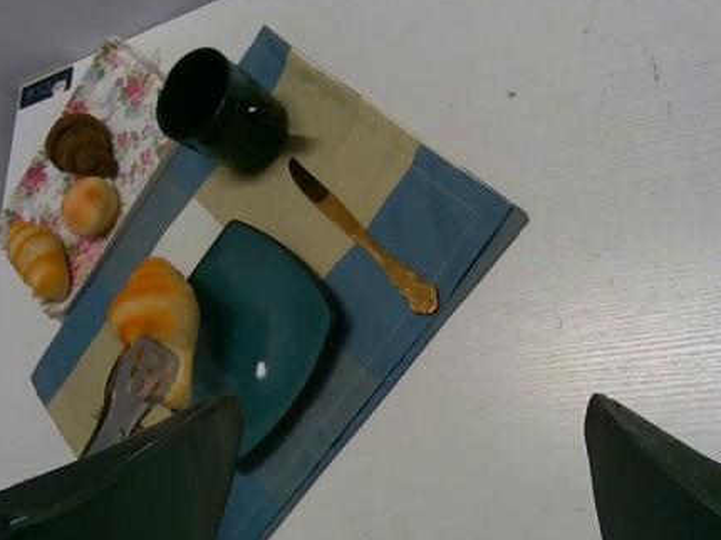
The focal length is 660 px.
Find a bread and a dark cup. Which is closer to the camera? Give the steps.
Bread: at (34, 249), depth: about 73.2 cm
Dark cup: at (225, 135), depth: about 57.6 cm
Depths: 57.6 < 73.2
Answer: dark cup
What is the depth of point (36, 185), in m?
0.811
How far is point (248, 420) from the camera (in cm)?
56.1
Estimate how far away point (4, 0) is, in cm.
73.8
